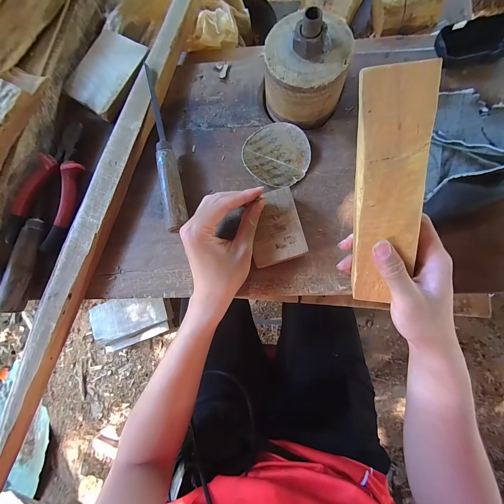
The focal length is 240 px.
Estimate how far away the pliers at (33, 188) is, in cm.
34.3
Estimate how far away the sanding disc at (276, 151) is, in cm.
33.2
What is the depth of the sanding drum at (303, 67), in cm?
30.0
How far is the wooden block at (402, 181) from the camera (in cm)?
21.8
